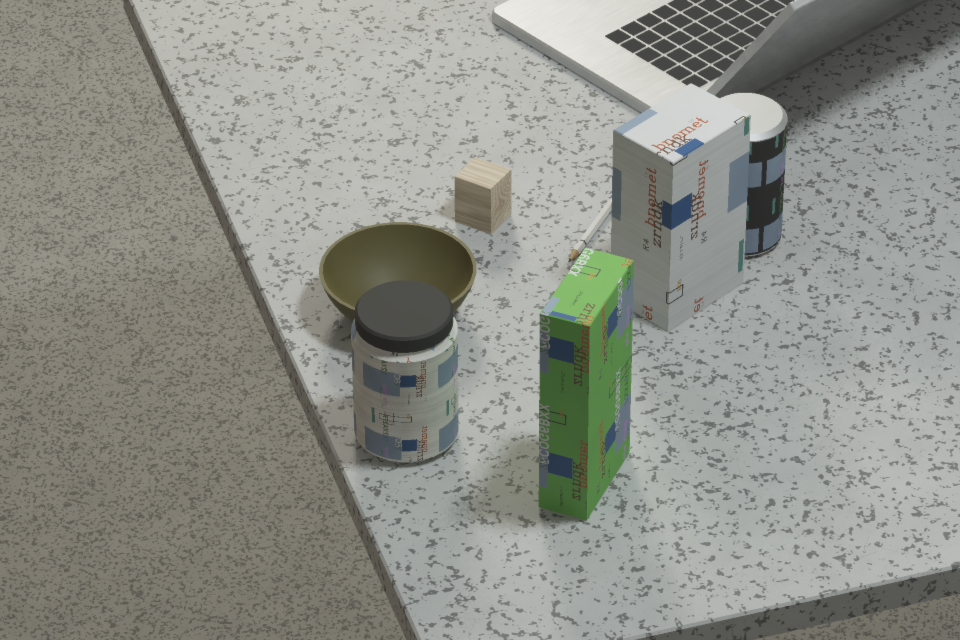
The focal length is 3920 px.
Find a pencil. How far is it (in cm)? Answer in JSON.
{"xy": [591, 230], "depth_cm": 320.1}
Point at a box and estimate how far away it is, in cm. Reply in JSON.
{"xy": [585, 383], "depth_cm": 284.5}
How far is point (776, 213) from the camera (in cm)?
316.7
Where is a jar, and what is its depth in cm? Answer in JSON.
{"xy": [405, 371], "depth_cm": 291.8}
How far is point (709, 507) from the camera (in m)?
2.94
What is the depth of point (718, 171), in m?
3.06
